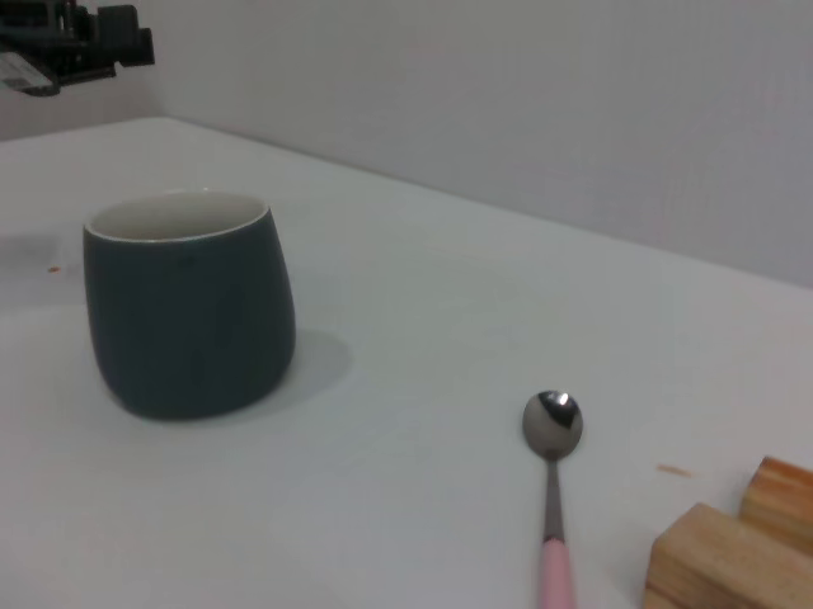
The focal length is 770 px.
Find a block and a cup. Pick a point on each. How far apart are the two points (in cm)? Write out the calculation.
Block: pixel (724, 558), depth ≈ 23.0 cm
Cup: pixel (192, 306), depth ≈ 32.8 cm
Offset in the image plane ≈ 20.1 cm
Depth offset = 32.8 - 23.0 = 9.8 cm
Straight-line distance = sqrt(offset in the image plane^2 + depth offset^2) = sqrt(20.1^2 + 9.8^2) = 22.4 cm
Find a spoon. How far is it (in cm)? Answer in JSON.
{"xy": [553, 433], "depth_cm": 32.1}
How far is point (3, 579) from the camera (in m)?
0.27
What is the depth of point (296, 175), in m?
0.72
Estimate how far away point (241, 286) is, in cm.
33.6
